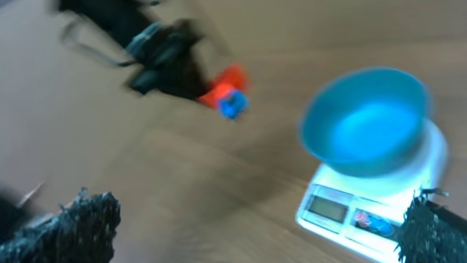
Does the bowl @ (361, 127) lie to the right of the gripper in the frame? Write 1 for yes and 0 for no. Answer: 1
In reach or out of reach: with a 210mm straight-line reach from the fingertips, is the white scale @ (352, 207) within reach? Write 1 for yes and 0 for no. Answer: 0
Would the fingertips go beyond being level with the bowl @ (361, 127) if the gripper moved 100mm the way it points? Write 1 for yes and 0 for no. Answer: 0
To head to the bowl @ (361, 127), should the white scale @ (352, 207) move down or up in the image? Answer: Up
